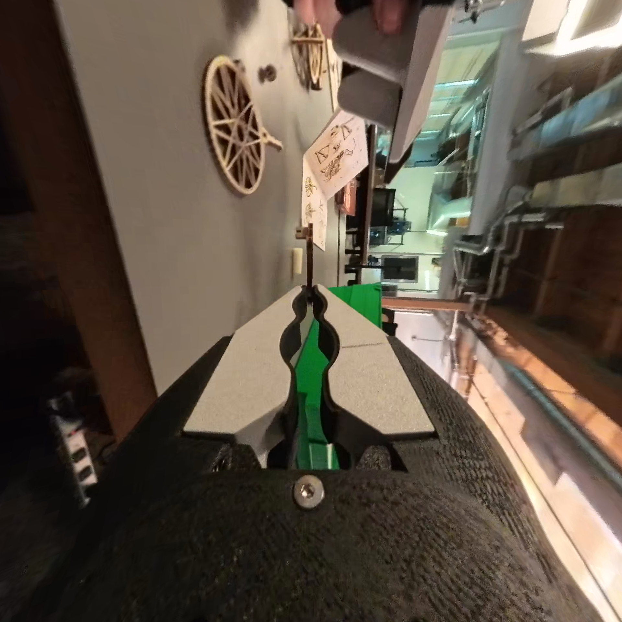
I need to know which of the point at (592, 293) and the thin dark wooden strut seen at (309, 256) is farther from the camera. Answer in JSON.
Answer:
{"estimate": "point at (592, 293)"}
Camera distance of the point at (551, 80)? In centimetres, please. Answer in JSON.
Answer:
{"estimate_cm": 385}
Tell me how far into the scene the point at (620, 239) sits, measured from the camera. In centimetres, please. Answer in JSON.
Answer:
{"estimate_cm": 295}
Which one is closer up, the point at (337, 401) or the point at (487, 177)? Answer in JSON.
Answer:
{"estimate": "point at (337, 401)"}
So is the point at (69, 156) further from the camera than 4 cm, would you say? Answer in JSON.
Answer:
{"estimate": true}
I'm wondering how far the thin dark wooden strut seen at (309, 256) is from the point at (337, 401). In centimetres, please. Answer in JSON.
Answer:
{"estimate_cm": 11}
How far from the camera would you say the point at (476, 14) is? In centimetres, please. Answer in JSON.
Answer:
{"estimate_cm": 66}
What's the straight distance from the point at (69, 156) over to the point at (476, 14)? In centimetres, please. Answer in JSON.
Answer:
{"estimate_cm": 103}
